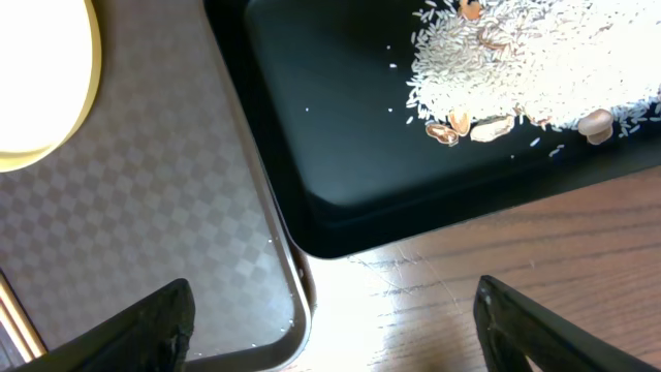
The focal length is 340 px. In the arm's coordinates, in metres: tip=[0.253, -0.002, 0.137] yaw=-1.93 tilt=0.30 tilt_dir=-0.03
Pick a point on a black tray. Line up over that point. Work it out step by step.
Black tray: at (373, 185)
Where the gripper would land: (348, 203)
Error right in the picture: about 0.017 m
Error up in the picture: about 0.014 m
Picture right, in the arm's axes = (cos(yaw), sin(yaw)) = (cos(-1.93), sin(-1.93)) = (-0.352, -0.936)
Picture up, in the arm's axes = (-sin(yaw), cos(yaw)) = (0.936, -0.352)
Move = error right * picture right + error up * picture up = 0.017 * (-0.352, -0.936) + 0.014 * (0.936, -0.352) = (0.007, -0.021) m
Target = tip + move = (0.253, -0.002) + (0.007, -0.021) = (0.260, -0.023) m
Distance to move = sqrt(0.007^2 + (-0.021)^2) = 0.022 m
Lined up already (within 0.02 m)? 0.022 >= 0.02, so no
